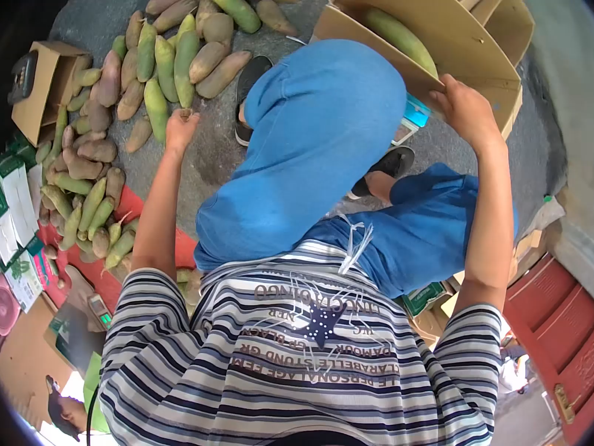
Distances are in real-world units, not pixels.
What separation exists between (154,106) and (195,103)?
12.0 cm

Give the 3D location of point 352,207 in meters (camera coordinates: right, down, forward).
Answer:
(0.128, -0.037, 0.520)

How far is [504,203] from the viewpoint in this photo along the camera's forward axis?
0.20 meters

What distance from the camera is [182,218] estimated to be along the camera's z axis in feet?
2.32

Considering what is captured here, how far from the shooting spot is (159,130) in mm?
507

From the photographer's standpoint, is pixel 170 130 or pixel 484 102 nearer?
pixel 484 102

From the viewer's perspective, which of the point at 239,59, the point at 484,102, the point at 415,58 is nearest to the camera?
the point at 484,102

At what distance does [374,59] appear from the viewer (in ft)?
0.45

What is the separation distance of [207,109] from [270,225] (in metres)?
0.48

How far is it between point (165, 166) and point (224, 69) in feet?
0.98

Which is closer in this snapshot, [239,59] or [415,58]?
[415,58]

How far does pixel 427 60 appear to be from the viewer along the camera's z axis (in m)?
0.31

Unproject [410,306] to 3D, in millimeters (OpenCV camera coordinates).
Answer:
(370, 276, 652)

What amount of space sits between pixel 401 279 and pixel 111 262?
2.957 feet

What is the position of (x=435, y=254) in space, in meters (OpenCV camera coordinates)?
(0.220, 0.052, 0.315)

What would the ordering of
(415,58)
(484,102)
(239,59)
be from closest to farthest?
(484,102) → (415,58) → (239,59)

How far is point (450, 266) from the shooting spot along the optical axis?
308 mm

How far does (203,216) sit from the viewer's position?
1.156 feet

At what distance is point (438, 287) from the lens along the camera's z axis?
23.88 inches

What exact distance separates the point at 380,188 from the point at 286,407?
514mm

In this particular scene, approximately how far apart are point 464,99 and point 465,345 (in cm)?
30.3

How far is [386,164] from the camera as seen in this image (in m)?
0.58
